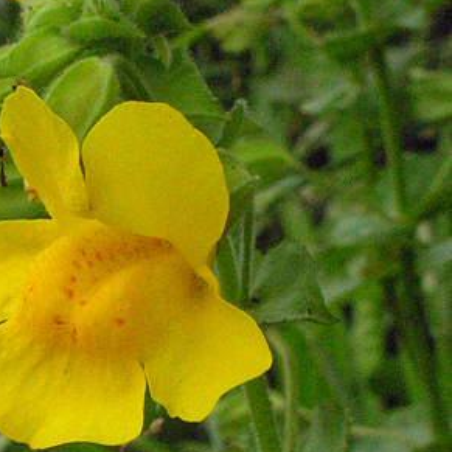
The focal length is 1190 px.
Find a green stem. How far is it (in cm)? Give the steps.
Pixel: (389, 129)
Endpoints: (375, 45), (403, 218)
Size in pixels = √((403 − 375)² + (218 − 45)²) = 175 px
Actual size ≈ 2.4 cm
Depth = focal length × actual size ÷ size in pixels = 1190 × 2.4 ÷ 175 = 16.3 cm
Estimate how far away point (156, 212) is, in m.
0.10
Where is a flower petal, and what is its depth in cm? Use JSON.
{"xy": [45, 389], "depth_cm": 9.8}
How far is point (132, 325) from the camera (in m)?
0.10
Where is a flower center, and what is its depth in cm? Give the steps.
Pixel: (100, 289)
Endpoints: (11, 317), (185, 261)
Size in pixels = √((185 − 11)² + (317 − 261)²) = 183 px
Actual size ≈ 1.5 cm
Depth = focal length × actual size ÷ size in pixels = 1190 × 1.5 ÷ 183 = 9.8 cm
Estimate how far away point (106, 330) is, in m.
0.10
